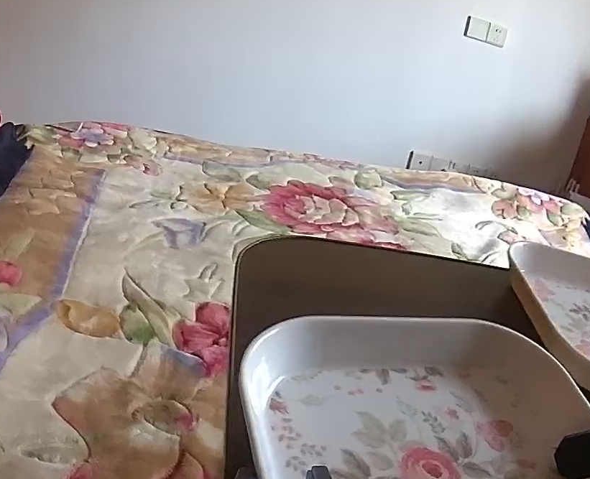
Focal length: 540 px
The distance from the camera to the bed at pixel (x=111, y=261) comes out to 68.9 cm.
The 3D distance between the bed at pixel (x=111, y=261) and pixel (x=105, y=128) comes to 55.0 cm.
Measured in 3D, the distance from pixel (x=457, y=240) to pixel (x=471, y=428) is 88.3 cm.
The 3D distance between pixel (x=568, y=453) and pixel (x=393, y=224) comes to 86.1 cm.
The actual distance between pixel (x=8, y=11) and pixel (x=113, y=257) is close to 147.7 cm.
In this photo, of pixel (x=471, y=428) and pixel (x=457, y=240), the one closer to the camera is pixel (x=471, y=428).
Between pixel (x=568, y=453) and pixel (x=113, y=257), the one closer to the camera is pixel (x=568, y=453).
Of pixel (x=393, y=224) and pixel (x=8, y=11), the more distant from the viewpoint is pixel (x=8, y=11).
